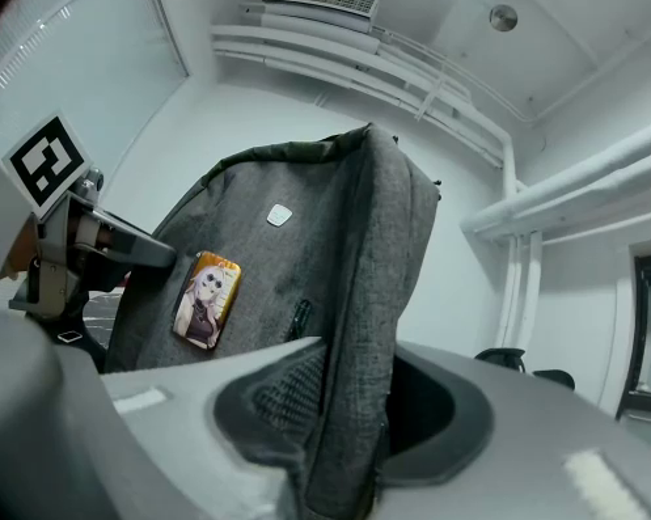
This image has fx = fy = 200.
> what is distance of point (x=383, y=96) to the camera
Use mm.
1231mm.
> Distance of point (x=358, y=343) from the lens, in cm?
8.4cm.
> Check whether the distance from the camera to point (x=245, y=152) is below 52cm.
Yes.
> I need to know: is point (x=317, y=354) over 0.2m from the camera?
No.
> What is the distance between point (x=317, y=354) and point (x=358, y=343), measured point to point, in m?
0.021m.
